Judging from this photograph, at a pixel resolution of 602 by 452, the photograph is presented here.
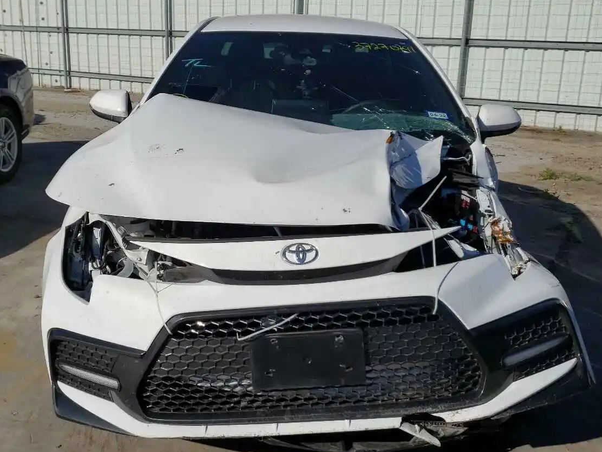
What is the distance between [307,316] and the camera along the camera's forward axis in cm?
214

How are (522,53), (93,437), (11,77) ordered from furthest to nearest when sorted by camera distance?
(522,53) > (11,77) > (93,437)

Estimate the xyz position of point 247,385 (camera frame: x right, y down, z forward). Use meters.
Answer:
(-0.17, 0.51, 2.18)

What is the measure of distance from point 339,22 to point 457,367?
2.75m

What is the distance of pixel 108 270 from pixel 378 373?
3.35 ft

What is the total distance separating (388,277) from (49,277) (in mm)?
1232

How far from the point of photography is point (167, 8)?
1220cm

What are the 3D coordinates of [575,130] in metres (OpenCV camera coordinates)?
(4.20, -1.45, 10.58)

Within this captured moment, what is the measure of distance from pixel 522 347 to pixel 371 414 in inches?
21.6

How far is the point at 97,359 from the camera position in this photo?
2212mm

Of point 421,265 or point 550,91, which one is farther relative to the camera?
point 550,91

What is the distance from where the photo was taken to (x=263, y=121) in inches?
121

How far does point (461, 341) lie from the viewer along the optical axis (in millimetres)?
2190

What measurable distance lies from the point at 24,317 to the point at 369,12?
8904 millimetres

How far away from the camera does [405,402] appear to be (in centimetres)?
221

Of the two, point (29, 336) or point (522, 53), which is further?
point (522, 53)

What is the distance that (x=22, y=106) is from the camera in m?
6.33

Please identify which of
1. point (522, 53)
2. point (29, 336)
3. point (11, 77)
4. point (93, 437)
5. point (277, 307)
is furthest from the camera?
point (522, 53)

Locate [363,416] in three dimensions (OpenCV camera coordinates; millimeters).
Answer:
(201, 610, 2173)

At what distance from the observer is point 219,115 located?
308cm

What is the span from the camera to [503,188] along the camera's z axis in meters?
6.89

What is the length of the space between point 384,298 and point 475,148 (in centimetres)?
134
